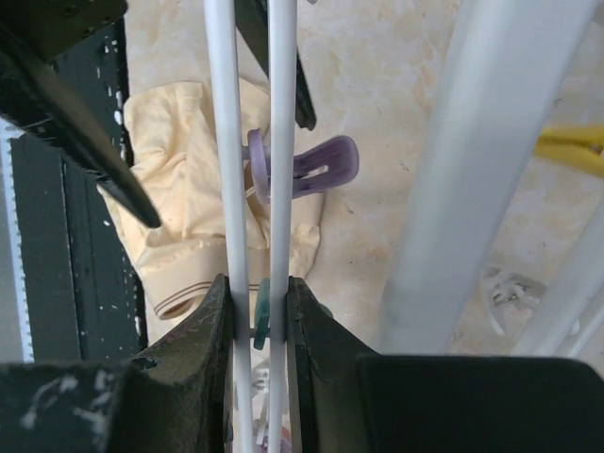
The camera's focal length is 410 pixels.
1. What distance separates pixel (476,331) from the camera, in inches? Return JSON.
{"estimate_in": 12.9}
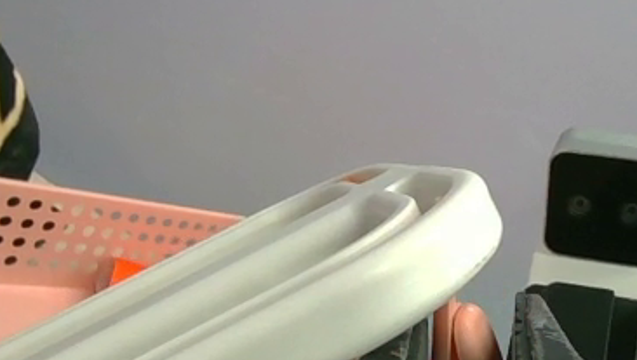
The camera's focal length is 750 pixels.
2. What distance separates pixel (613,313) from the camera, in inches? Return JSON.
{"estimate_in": 8.7}
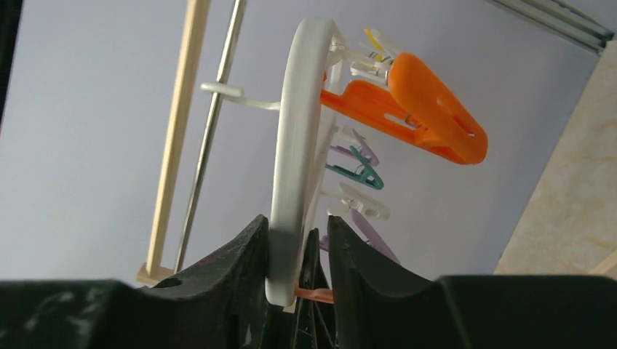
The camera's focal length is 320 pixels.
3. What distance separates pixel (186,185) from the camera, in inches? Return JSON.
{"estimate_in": 22.3}
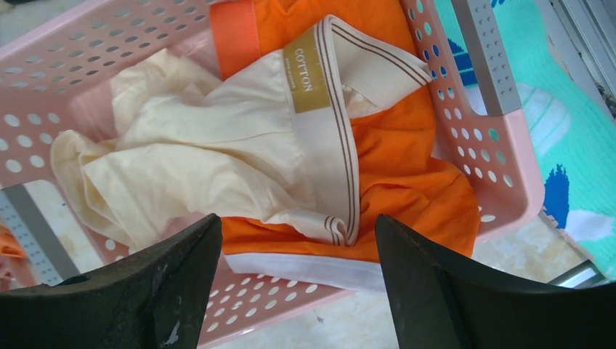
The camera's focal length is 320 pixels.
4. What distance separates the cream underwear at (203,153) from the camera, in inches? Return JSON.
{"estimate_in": 8.5}
